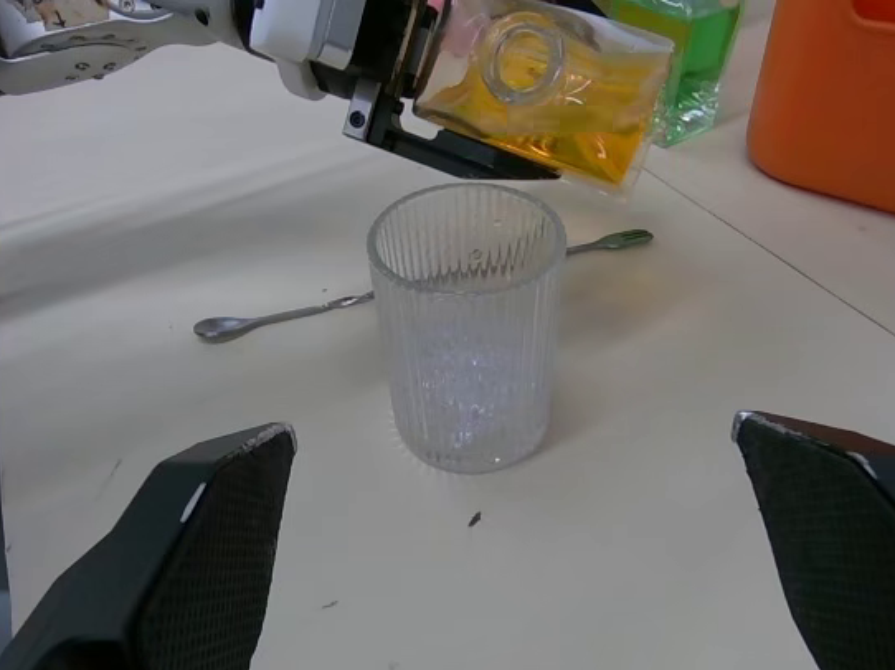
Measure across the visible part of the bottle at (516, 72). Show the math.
Actual size ≈ 8.5 cm
Edges: (435, 45), (653, 119)
Apparent size = sqrt((653 - 435)^2 + (119 - 45)^2) = 230 px
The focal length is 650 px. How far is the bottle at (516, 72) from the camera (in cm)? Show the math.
Depth = focal length * actual size / apparent size = 650 * 8.5 / 230 = 24.0 cm
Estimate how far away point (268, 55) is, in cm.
24.8
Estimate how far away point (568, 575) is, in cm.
23.7
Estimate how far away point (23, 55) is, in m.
0.284
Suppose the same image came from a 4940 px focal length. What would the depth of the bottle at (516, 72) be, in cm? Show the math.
Depth = focal length * actual size / apparent size = 4940 * 8.5 / 230 = 182.6 cm
